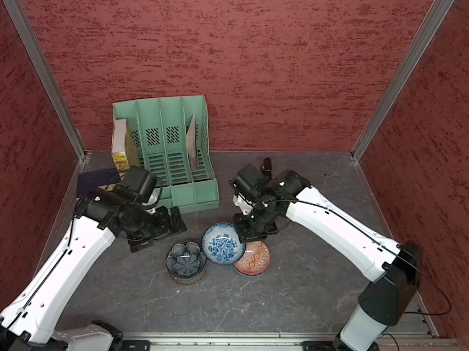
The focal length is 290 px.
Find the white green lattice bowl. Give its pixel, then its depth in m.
(190, 282), 0.809 m
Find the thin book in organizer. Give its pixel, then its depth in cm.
(193, 146), 112.5 cm
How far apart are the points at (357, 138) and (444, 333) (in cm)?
73.1
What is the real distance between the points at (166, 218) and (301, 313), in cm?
50.8
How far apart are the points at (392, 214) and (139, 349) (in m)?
0.957
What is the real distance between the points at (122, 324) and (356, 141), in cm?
112.3
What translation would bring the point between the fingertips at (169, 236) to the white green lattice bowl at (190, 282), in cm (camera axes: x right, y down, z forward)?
4.8, 14.4, 7.7
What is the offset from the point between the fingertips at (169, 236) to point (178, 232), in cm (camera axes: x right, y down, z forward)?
3.3, -2.8, -9.6
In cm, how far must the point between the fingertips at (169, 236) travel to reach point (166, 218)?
10.7
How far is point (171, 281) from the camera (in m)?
0.839
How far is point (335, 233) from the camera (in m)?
0.492
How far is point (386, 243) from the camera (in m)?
0.464
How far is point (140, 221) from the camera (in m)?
0.582
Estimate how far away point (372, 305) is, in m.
0.483
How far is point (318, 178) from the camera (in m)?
1.151
